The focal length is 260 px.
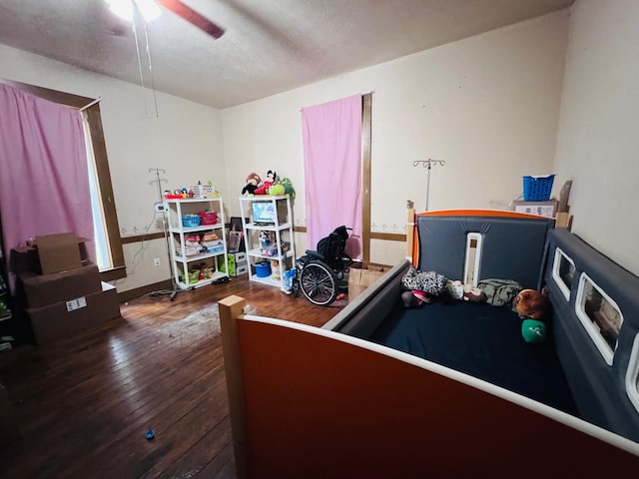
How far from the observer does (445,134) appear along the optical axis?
2508mm

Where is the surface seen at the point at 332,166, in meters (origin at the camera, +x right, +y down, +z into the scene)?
(0.16, -0.89, 3.15)

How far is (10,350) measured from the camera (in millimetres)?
2131

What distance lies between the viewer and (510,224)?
187 centimetres

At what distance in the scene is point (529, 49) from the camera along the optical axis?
2078 mm

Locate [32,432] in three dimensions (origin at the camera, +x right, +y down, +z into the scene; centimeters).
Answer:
(-155, 105, 141)

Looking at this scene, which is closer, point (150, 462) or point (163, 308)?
point (150, 462)

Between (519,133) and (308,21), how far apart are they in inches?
76.4

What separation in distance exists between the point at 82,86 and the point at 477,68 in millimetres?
3821

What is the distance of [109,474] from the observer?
1.20 meters

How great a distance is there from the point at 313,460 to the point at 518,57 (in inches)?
119

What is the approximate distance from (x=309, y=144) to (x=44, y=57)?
259 cm

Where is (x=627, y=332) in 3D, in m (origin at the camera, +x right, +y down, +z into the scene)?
(0.88, 0.27, 0.75)

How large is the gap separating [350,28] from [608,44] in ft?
5.15

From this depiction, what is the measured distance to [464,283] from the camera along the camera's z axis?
2.01 m

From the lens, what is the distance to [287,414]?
0.82 meters

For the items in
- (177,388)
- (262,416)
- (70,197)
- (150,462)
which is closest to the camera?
(262,416)

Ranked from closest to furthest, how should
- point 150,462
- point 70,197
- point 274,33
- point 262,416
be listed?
1. point 262,416
2. point 150,462
3. point 274,33
4. point 70,197

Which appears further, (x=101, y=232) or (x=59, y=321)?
(x=101, y=232)

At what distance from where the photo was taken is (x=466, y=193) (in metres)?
2.50

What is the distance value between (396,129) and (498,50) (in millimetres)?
983

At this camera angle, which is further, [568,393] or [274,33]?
[274,33]

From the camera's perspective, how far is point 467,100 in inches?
93.4
